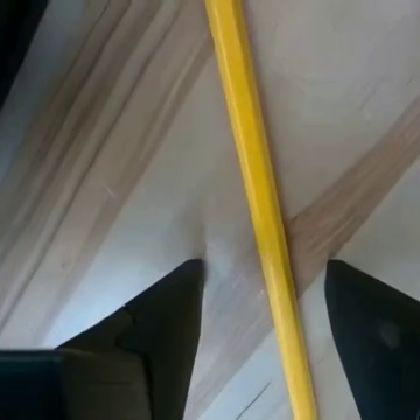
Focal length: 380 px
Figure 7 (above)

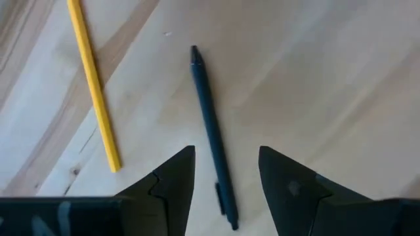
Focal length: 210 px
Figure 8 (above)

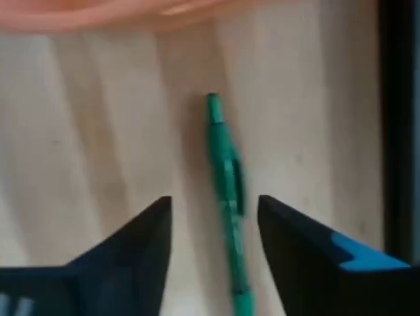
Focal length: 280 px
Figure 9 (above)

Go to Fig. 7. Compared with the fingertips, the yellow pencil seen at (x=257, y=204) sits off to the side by 0.5 centimeters to the left.
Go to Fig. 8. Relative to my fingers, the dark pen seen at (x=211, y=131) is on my left.
